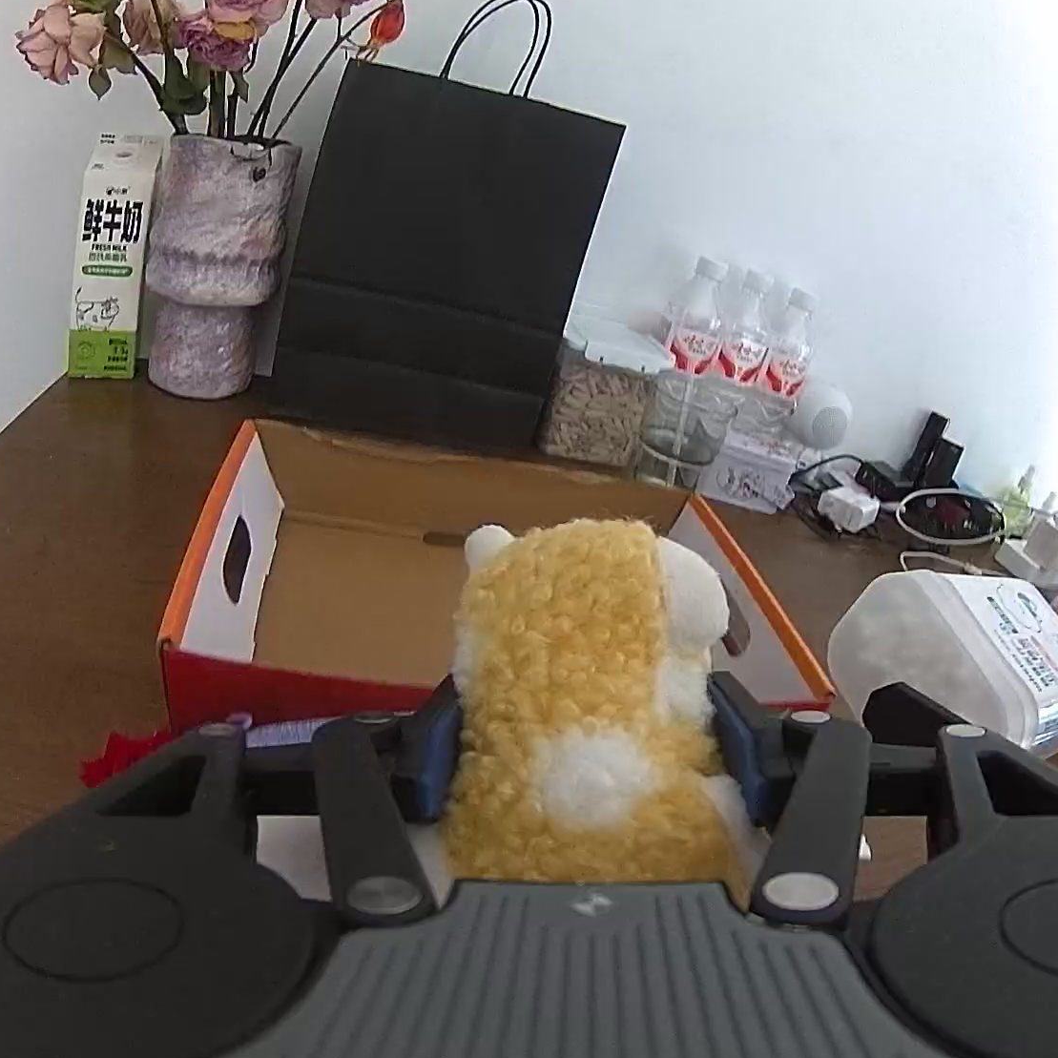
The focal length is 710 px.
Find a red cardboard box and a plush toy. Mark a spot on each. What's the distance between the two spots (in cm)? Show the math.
Red cardboard box: at (316, 593), depth ≈ 41.8 cm
Plush toy: at (587, 628), depth ≈ 12.4 cm
Gap across the image ≈ 17.5 cm
Depth gap = 41.8 - 12.4 = 29.4 cm
Straight-line distance = √(gap across the image² + depth gap²) = √(17.5² + 29.4²) = 34.2 cm
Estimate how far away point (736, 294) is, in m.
0.756
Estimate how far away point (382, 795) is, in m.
0.078
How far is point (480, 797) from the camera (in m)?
0.102
